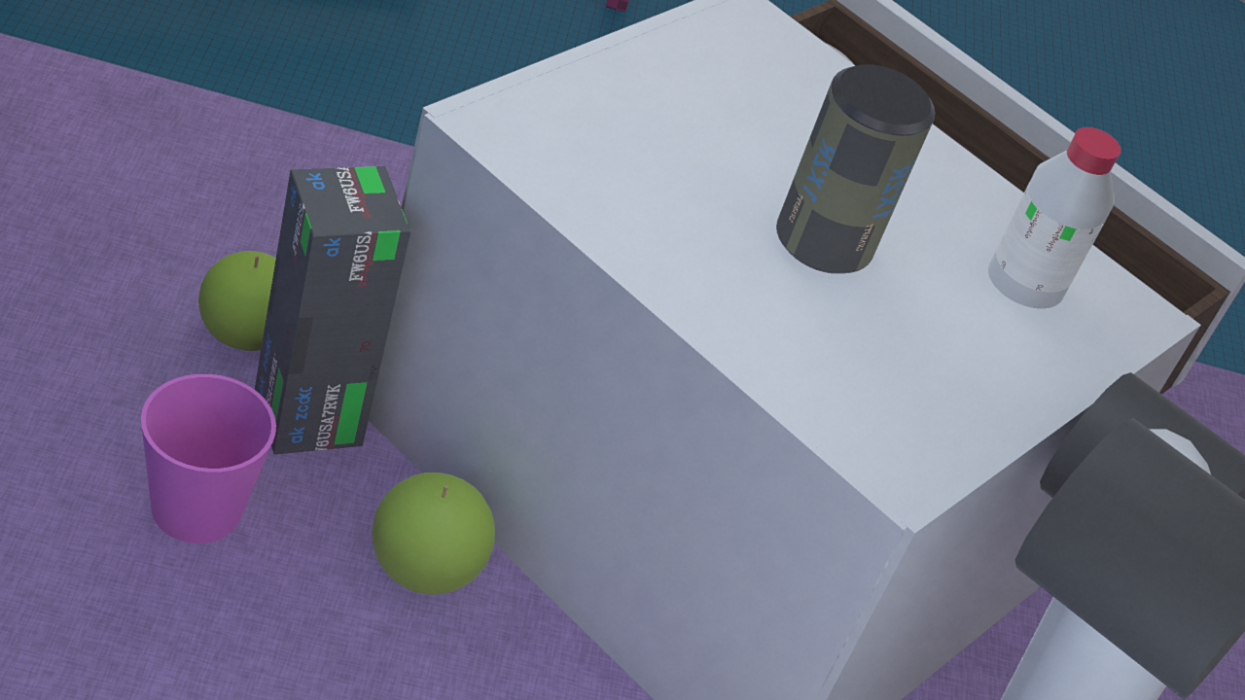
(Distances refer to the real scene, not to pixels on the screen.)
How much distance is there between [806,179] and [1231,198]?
102.68 inches

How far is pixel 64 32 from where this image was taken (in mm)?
3148

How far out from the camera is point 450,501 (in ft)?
4.31

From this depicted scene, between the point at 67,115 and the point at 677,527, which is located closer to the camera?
the point at 677,527

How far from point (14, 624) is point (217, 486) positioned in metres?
0.15

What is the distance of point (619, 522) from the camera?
4.221ft

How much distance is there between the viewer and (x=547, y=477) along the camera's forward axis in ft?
4.34

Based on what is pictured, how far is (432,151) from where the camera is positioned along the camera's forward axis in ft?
4.18

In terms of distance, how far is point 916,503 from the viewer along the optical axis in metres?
1.12

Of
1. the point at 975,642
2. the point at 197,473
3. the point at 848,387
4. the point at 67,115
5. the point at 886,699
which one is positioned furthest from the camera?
the point at 67,115

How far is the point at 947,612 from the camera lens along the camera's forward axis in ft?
4.30

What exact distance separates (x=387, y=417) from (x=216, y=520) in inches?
6.55

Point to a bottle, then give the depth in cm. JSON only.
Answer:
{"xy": [1056, 222], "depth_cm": 122.9}

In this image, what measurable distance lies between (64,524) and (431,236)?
12.30 inches

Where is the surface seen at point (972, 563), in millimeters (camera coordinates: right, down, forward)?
(225, 137, 1266)

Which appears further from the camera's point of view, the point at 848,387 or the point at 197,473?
the point at 197,473

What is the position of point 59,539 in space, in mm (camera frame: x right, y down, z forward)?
(-374, 126, 1310)

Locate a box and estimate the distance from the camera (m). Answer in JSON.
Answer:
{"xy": [331, 305], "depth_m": 1.315}

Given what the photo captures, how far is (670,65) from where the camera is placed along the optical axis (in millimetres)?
1371
